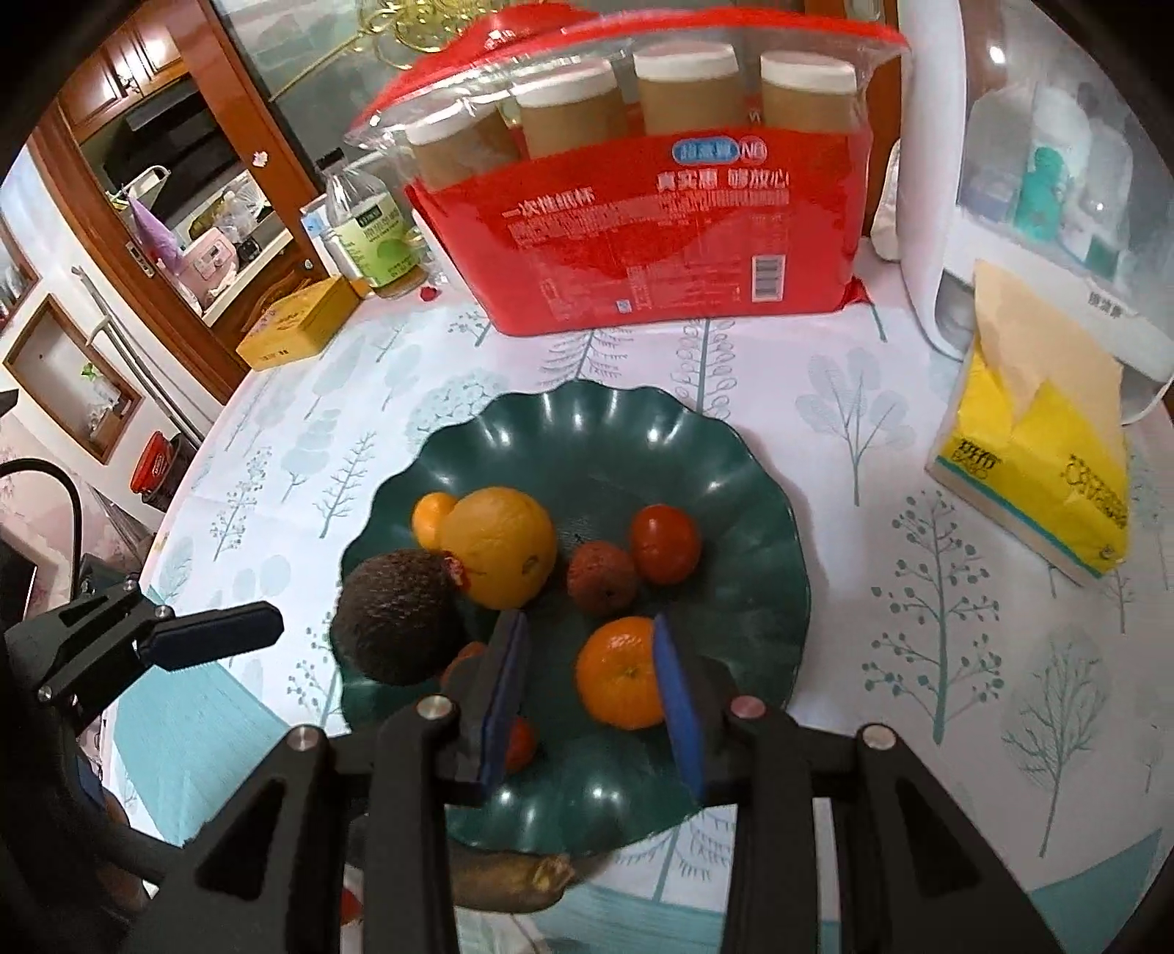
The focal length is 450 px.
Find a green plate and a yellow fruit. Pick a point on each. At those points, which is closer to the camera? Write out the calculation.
Green plate: pixel (593, 452), depth ≈ 24.6 cm
Yellow fruit: pixel (499, 538), depth ≈ 18.3 cm
Comparison: 18.3 < 24.6
Closer to the camera: yellow fruit
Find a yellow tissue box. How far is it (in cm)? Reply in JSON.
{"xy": [295, 326], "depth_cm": 40.1}
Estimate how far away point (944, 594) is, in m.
0.17
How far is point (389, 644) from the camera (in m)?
0.17
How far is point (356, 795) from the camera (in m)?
0.06
